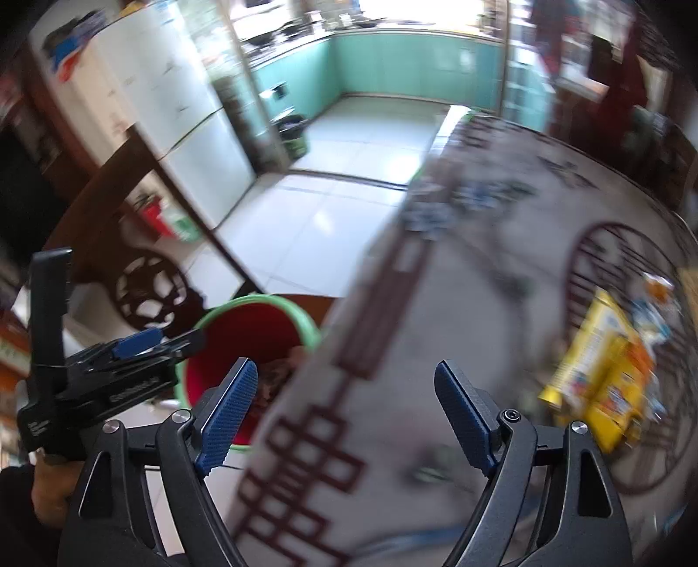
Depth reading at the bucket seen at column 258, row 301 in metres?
0.411
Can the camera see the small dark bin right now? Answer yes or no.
Yes.
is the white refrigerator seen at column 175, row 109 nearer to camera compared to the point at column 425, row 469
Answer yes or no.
No.
